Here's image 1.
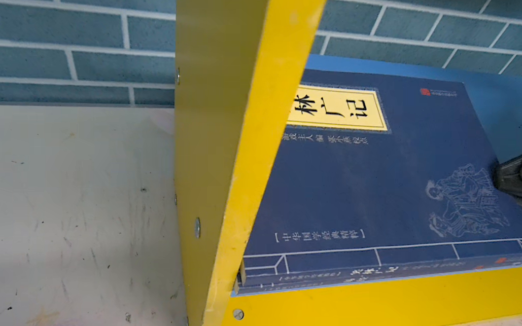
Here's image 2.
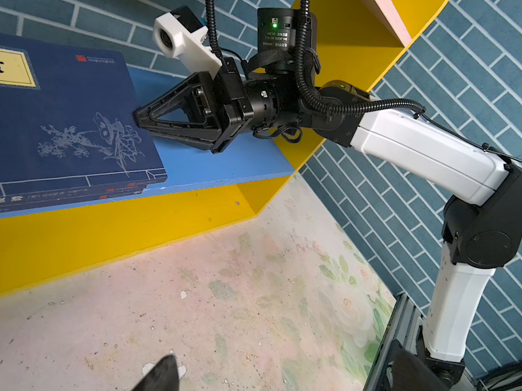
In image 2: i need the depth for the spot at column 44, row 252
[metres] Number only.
0.343
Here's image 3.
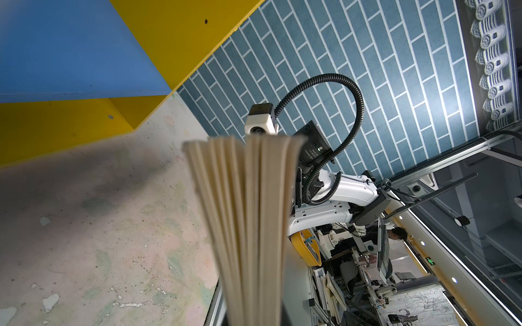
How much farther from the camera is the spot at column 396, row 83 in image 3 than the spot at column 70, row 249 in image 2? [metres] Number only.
0.253
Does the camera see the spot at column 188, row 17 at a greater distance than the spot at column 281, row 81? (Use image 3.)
No.
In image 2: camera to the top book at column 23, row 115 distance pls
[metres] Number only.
0.234
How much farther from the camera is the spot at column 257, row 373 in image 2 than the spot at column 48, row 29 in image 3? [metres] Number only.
0.194
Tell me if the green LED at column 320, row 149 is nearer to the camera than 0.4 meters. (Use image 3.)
Yes.
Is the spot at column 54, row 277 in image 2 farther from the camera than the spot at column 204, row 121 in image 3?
No.
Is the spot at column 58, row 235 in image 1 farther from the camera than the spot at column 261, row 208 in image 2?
No.
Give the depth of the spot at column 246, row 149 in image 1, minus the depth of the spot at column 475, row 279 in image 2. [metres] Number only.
-0.246
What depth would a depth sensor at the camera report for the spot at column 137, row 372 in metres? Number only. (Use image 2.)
0.328
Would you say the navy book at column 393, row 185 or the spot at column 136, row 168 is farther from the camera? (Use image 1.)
spot at column 136, row 168
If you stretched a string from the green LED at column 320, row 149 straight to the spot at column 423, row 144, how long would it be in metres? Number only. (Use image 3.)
0.666
